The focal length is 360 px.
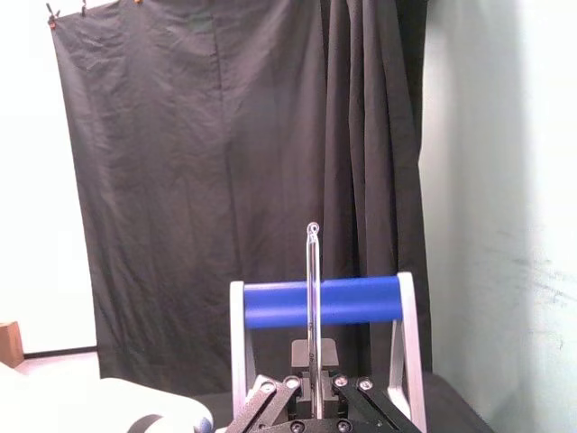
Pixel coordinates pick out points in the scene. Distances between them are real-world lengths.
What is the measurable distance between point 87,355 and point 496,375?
8.390 feet

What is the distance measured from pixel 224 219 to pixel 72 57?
3.032 ft

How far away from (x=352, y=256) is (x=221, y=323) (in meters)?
0.605

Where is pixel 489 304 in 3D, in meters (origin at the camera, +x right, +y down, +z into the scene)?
(0.569, 0.237, 1.014)

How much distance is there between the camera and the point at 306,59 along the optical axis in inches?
45.73

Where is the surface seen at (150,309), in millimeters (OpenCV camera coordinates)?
(-580, 358, 1446)

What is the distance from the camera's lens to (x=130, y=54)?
135.0 cm

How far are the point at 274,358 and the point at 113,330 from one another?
74.4cm

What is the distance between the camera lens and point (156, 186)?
1376 millimetres

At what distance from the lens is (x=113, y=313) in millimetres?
1498

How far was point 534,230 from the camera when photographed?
82.3cm

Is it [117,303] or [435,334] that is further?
[117,303]

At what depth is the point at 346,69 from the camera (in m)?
1.039

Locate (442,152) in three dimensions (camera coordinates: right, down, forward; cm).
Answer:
(51.1, -23.6, 120.4)

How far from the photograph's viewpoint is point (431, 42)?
1.214 meters

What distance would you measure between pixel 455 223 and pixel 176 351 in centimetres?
116.5

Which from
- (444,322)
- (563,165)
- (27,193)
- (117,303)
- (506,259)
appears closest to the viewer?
(563,165)

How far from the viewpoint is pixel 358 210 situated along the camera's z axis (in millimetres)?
1024

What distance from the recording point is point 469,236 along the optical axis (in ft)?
3.568

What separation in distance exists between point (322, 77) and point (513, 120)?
1.835ft

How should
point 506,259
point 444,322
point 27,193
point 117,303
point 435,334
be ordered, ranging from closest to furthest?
point 506,259 → point 444,322 → point 435,334 → point 117,303 → point 27,193

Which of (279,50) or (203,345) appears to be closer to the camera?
(279,50)

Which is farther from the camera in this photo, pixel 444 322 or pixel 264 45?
pixel 444 322
